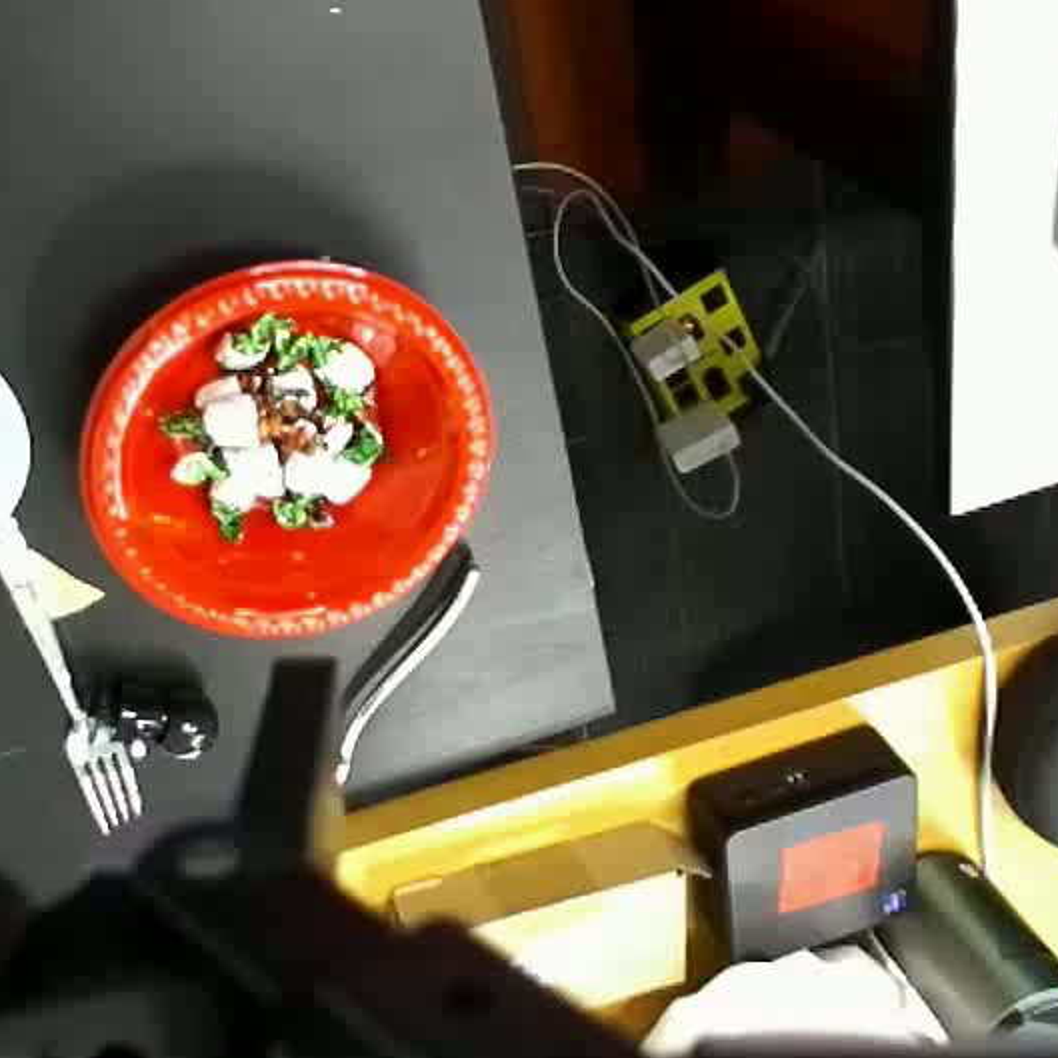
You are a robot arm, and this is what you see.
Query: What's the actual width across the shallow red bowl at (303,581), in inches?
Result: 7.1 inches
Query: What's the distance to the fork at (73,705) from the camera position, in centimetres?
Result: 72.2 centimetres
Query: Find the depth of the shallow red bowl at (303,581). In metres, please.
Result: 0.693 metres
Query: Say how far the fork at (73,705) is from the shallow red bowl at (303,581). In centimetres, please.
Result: 13.4 centimetres
